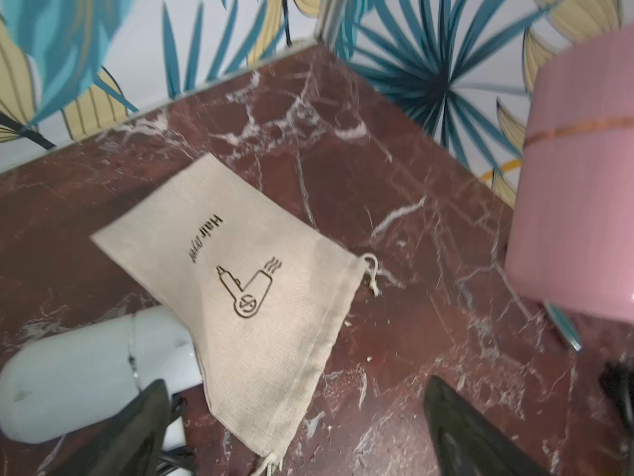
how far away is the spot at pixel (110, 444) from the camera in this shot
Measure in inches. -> 2.5 in
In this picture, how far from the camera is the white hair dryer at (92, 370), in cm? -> 16.8 cm
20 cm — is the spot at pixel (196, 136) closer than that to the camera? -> no
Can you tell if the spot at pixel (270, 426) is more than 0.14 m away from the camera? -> yes
